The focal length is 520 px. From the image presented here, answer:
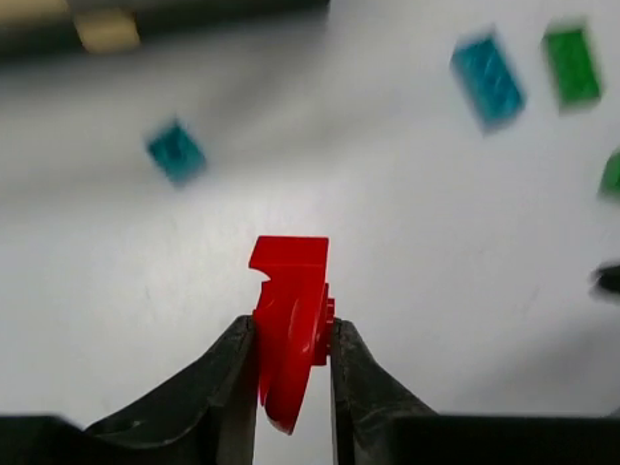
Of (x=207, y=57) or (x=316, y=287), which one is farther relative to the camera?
(x=207, y=57)

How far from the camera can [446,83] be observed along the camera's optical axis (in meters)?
0.43

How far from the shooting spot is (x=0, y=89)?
410 mm

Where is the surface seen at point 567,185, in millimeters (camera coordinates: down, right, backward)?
(-37, 205, -415)

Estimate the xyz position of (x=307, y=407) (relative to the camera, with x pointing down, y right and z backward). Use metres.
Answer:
(0.127, -0.002, -0.372)

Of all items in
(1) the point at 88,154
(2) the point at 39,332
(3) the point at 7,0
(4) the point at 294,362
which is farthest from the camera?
(1) the point at 88,154

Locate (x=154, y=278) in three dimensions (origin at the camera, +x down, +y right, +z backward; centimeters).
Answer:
(3.4, -11.5, -38.7)

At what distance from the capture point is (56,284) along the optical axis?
1.257ft

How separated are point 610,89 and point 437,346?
0.26 meters

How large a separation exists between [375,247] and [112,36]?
240mm

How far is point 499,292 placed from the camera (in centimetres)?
39.5

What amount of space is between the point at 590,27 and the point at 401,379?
0.33 metres

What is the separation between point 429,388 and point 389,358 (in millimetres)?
37

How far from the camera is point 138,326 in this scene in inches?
14.95

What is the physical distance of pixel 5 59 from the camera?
0.40 m

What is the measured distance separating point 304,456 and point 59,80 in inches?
13.45

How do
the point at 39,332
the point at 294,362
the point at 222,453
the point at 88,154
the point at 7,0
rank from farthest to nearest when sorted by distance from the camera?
the point at 88,154, the point at 39,332, the point at 7,0, the point at 294,362, the point at 222,453

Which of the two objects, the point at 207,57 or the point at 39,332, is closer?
the point at 39,332

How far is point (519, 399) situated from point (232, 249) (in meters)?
0.24

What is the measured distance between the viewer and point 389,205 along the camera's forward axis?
1.330ft

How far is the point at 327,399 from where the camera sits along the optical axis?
0.38 metres

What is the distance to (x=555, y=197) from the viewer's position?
412 mm

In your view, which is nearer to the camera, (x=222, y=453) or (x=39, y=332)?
(x=222, y=453)
